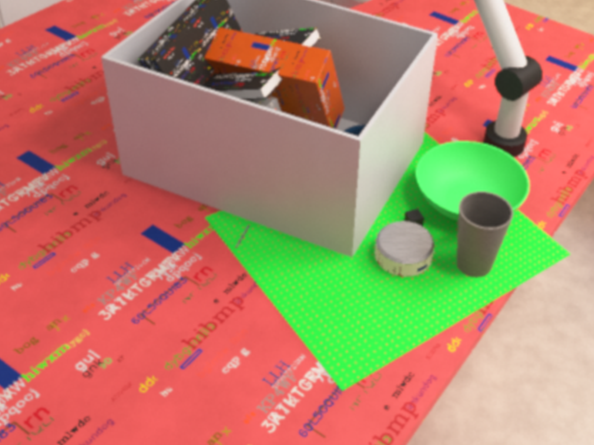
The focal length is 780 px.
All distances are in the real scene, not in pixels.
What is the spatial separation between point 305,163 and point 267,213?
0.449 feet

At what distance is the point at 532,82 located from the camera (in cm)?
122.0

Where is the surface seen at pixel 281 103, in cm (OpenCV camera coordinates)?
(-2.5, -18.9, 124.8)

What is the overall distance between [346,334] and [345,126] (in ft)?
1.464

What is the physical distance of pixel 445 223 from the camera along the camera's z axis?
120.4cm

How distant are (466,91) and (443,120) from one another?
107 mm

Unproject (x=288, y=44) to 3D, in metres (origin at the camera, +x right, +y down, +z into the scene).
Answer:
(-0.014, -0.270, 1.188)

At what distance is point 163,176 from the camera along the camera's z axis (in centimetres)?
123.8

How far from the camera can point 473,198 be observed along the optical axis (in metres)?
1.095

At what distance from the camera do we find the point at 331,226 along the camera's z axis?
1131 millimetres

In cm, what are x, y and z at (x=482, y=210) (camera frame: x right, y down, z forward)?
(26.6, -1.6, 111.0)

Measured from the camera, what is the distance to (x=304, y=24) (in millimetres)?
1294

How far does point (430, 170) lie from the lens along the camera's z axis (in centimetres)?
125.4

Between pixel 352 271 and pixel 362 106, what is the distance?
0.346 metres

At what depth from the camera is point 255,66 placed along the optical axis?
1.182 m

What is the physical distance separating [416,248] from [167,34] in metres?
0.483

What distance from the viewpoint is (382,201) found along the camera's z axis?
1.214 metres
